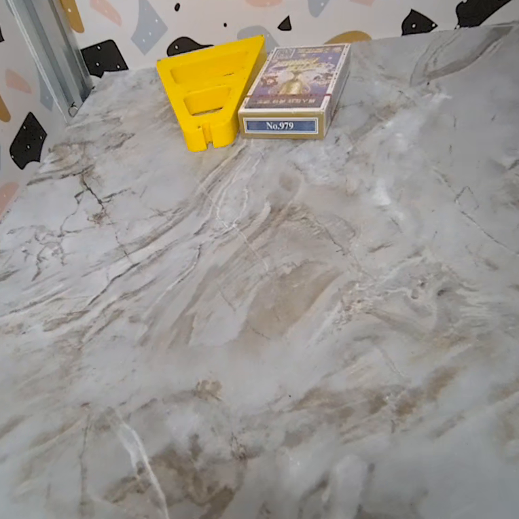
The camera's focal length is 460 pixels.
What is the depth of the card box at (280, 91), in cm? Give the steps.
Real size ≈ 6.4 cm
Opposite edges: (249, 91), (340, 92)
Size in the image = √((340 - 249)² + (92 - 91)²) = 91 px
Depth = focal length × real size / size in the image = 460 × 6.4 / 91 = 32.4 cm
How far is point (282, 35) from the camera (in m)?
0.407
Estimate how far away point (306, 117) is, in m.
0.303
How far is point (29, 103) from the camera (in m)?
0.442
